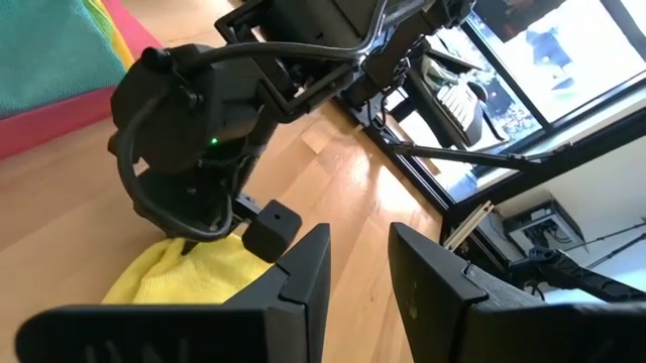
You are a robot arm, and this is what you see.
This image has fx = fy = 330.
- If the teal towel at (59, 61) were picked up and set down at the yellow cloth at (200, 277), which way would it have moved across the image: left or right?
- right
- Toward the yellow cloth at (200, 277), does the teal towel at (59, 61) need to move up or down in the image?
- down
